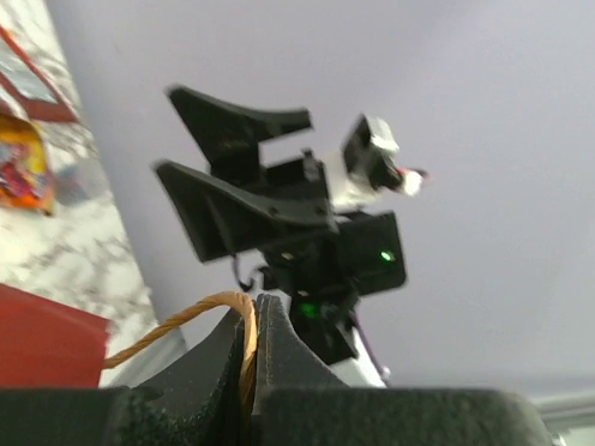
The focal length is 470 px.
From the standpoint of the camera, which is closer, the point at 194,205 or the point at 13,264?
the point at 194,205

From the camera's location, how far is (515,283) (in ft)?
2.517

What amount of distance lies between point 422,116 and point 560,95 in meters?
0.195

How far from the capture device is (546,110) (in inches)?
27.95

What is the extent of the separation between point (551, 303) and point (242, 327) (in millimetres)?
788

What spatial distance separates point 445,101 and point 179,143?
43.2 cm

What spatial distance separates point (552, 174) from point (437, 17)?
0.956ft

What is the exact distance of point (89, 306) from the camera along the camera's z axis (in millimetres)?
653

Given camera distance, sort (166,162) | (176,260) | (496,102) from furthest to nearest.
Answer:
1. (176,260)
2. (496,102)
3. (166,162)

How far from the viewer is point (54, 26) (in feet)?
2.479

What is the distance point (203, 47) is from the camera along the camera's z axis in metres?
0.760

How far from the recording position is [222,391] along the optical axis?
0.075 m

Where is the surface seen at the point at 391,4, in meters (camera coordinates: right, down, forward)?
(0.138, -0.322, 0.710)

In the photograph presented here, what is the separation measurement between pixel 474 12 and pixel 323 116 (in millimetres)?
260

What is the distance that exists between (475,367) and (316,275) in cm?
51.0

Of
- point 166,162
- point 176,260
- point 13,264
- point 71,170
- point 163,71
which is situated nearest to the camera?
point 166,162

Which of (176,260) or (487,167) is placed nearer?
(487,167)

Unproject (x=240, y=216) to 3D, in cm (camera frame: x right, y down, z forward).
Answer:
(-4.0, -0.4, 32.8)

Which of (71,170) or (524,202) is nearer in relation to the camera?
(71,170)

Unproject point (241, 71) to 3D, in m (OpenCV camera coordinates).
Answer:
(-0.090, -0.242, 0.759)

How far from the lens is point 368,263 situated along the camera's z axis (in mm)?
420

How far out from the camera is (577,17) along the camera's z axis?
682 mm

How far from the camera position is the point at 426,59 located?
0.718 metres
